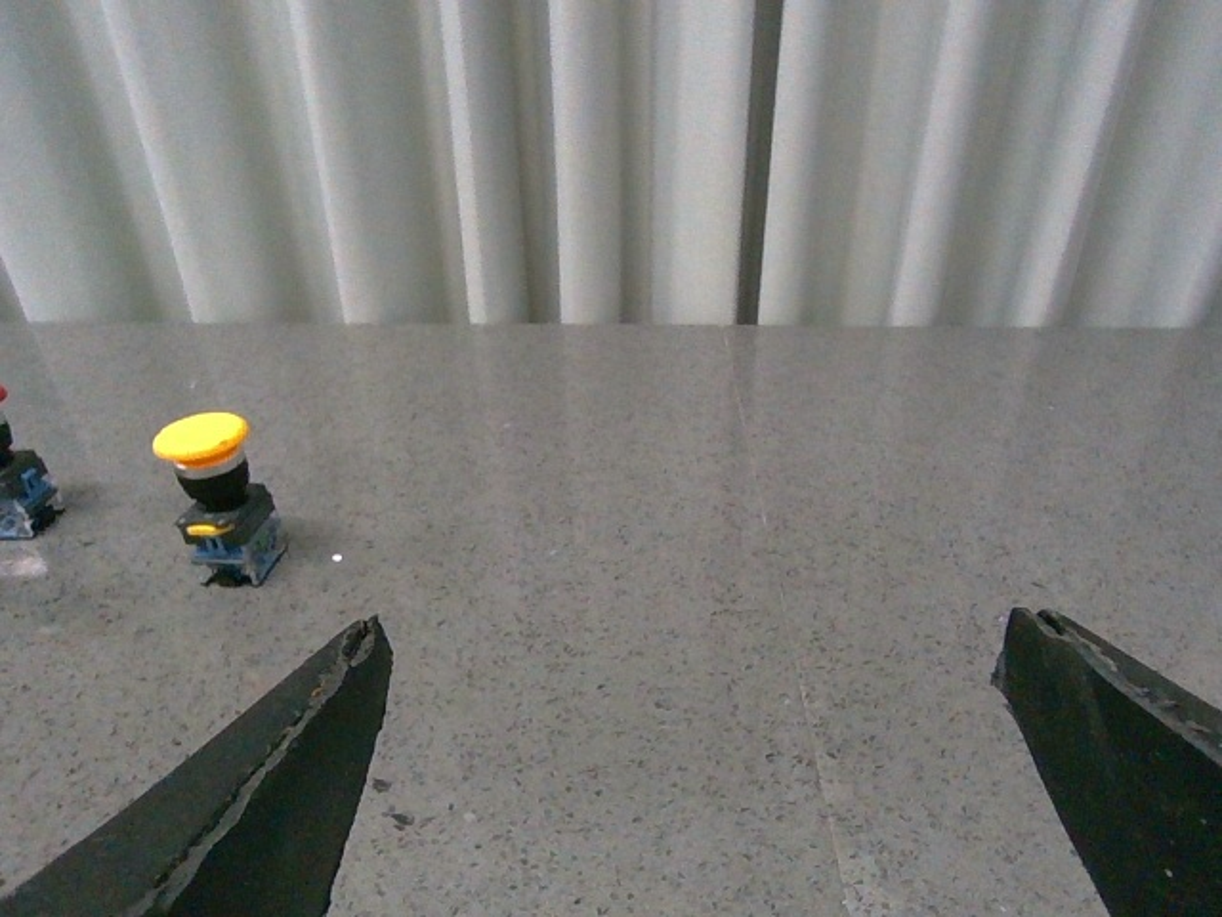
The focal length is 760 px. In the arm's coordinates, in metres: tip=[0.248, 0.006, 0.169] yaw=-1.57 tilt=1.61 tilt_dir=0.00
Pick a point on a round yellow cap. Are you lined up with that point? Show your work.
Round yellow cap: pixel (197, 440)
Spot straight below the gripper: below the image
Error right in the image ≈ -0.190 m
Error up in the image ≈ 0.219 m
Image right, in the arm's axes = (cos(yaw), sin(yaw)) = (cos(-1.57), sin(-1.57)) = (0.001, -1.000)
Image up, in the arm's axes = (-sin(yaw), cos(yaw)) = (1.000, 0.001)
Move = error right × image right + error up × image up = -0.190 × (0.001, -1.000) + 0.219 × (1.000, 0.001) = (0.219, 0.190) m
Goal = tip + move = (0.248, 0.006) + (0.219, 0.190) = (0.467, 0.196) m
Distance to move = √(0.219² + 0.190²) = 0.290 m
Lined up (within 0.02 m)? 0.290 ≥ 0.02, so no
